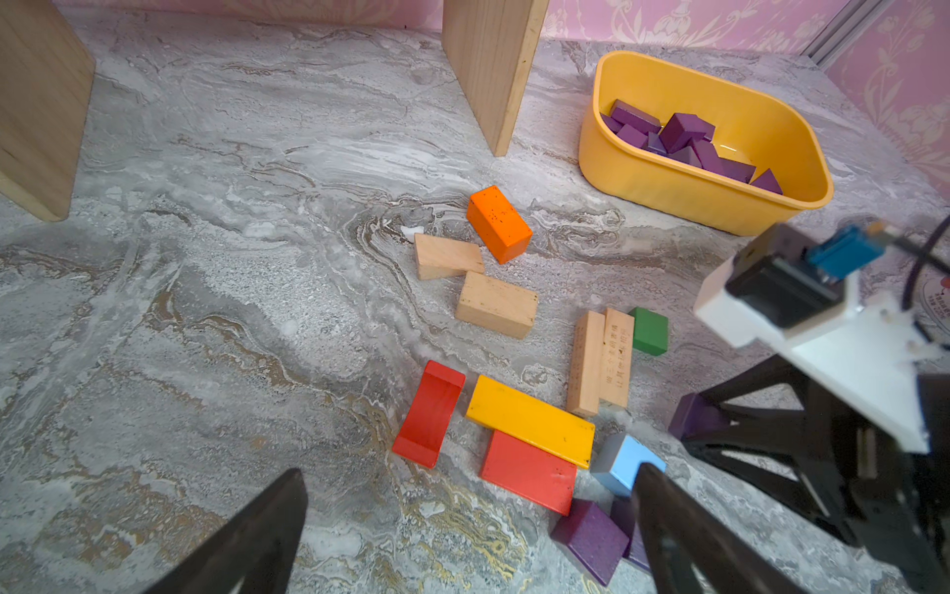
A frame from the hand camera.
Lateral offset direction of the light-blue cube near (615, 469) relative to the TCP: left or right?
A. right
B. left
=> A.
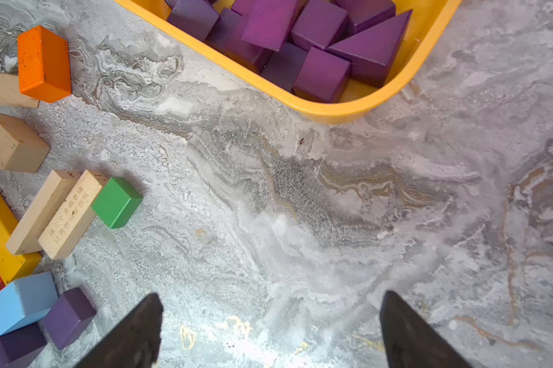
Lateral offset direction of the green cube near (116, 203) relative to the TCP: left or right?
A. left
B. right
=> A.
